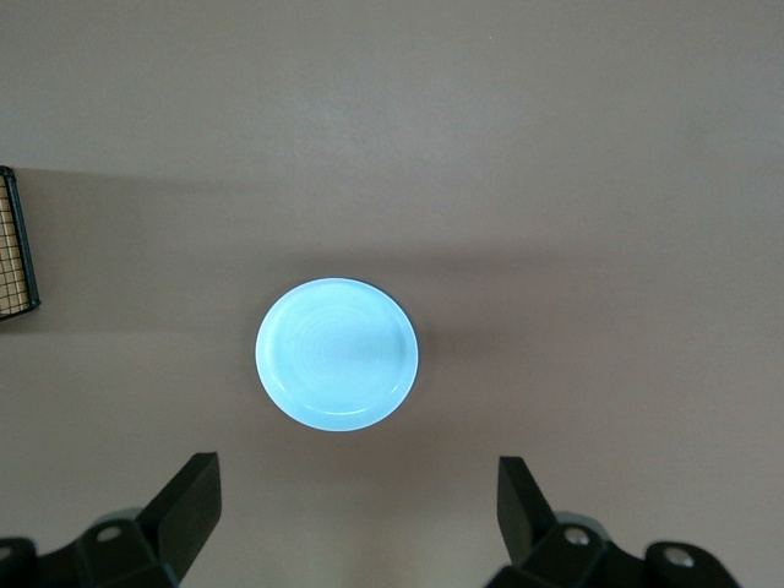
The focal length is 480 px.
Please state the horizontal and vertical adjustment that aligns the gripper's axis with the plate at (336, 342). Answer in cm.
5.4 left, 4.0 down
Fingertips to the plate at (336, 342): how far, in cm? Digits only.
39.5
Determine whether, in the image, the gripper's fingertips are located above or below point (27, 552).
above
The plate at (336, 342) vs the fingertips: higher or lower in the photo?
higher
